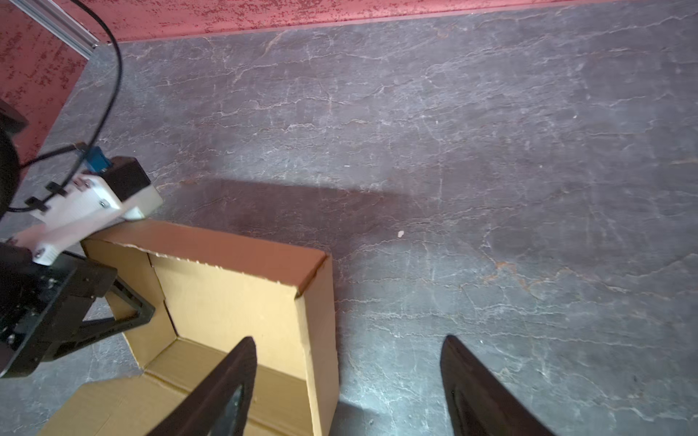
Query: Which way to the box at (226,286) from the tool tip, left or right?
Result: To line up with the box at (226,286), the gripper must shift left.
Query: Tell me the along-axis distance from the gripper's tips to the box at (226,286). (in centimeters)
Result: The axial distance from the jaws to the box at (226,286) is 10.8 cm.
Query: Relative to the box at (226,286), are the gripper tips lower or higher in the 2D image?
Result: In the 2D image, the gripper tips appear lower than the box at (226,286).
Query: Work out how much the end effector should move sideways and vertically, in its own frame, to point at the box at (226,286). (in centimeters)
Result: Aligning the claw with the box at (226,286) in the gripper's own frame takes 10.4 cm to the left and 6.9 cm down.
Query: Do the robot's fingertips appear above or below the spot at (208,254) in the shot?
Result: The robot's fingertips appear below the spot at (208,254) in the shot.
